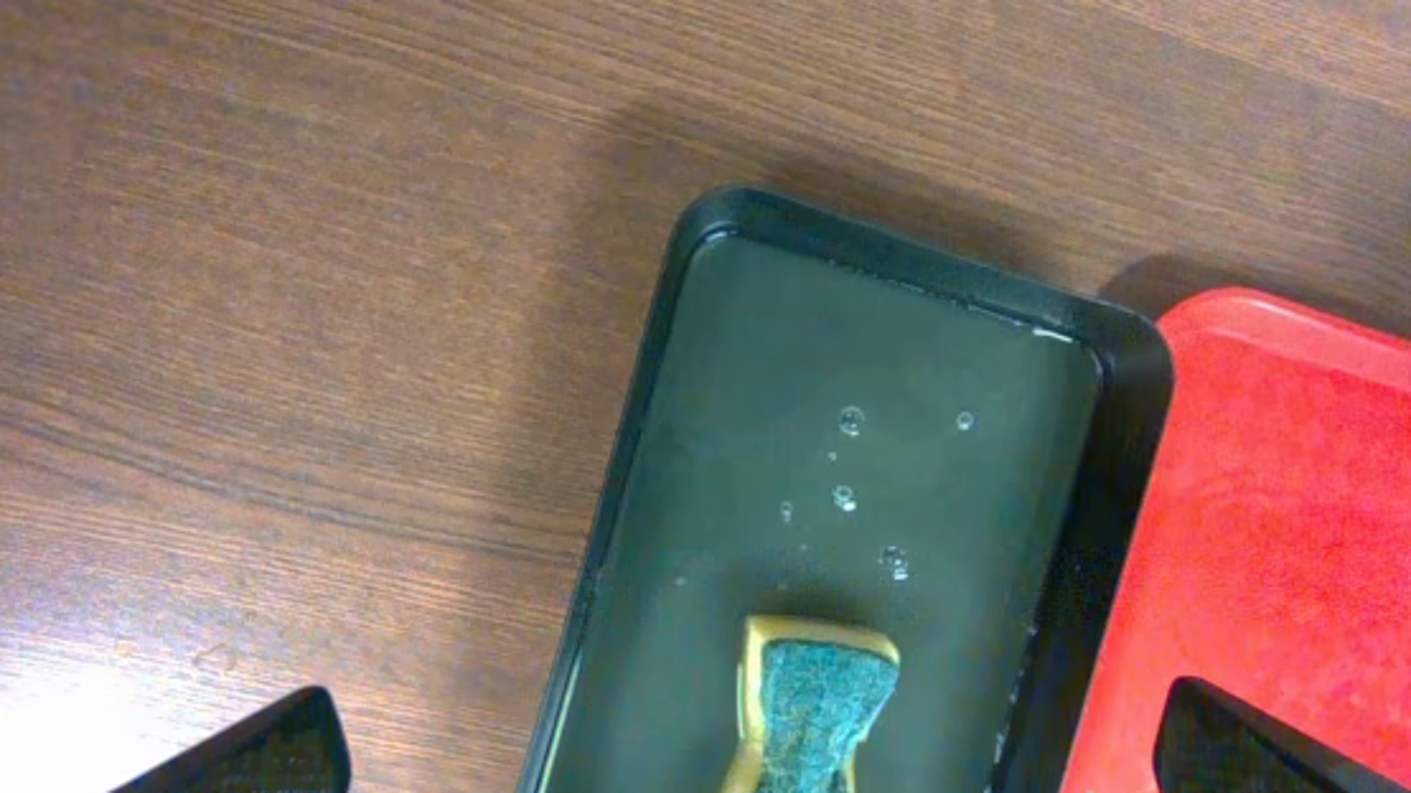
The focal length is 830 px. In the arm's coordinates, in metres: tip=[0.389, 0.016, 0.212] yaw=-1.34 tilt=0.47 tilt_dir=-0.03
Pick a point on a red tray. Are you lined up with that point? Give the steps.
Red tray: at (1346, 578)
Spot straight below the gripper: (677, 525)
Offset right in the picture ≈ 0.288 m
Offset up in the picture ≈ -0.024 m
Picture right, in the arm's axes = (cos(yaw), sin(yaw)) = (cos(-1.34), sin(-1.34)) = (0.229, -0.973)
Picture up, in the arm's axes = (-sin(yaw), cos(yaw)) = (0.973, 0.229)
Move = offset right · picture right + offset up · picture up = 0.288 · (0.229, -0.973) + (-0.024) · (0.973, 0.229) = (0.043, -0.286) m
Goal = tip + move = (0.389, 0.016) + (0.043, -0.286) = (0.432, -0.270) m
Length of the move = √(0.043² + (-0.286)²) = 0.289 m
Lined up (within 0.02 m)? 0.289 ≥ 0.02, so no
